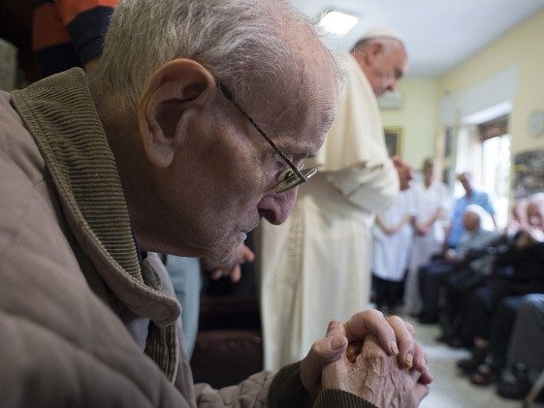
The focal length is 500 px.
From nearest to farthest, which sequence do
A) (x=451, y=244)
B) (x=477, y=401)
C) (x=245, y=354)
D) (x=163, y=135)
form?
(x=163, y=135)
(x=245, y=354)
(x=477, y=401)
(x=451, y=244)

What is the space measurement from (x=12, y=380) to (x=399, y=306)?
5.54 m

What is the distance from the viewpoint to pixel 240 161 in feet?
2.07

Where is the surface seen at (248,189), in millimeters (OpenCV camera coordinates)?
(-30, -19, 658)

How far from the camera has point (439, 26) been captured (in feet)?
18.3

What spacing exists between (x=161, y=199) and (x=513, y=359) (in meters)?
2.89

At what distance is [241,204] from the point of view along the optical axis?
669 millimetres

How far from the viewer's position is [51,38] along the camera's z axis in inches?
46.7

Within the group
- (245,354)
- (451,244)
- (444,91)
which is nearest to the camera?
(245,354)

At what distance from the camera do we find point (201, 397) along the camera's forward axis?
0.93m

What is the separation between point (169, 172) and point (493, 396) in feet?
9.32

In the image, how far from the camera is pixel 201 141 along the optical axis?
24.0 inches

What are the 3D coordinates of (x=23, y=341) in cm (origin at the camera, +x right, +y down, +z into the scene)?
(-17, 10, 36)

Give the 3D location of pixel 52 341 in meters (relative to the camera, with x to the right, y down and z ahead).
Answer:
(-0.16, 0.10, 0.37)

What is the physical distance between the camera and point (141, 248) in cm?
71

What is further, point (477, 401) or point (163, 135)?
point (477, 401)

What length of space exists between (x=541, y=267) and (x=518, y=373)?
2.42ft

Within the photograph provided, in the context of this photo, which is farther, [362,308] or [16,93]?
[362,308]

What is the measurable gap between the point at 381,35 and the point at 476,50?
4.94 meters

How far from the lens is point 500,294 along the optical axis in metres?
3.46

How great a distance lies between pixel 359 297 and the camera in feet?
6.05

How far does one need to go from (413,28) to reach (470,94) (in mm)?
1452

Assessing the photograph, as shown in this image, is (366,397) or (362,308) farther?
(362,308)
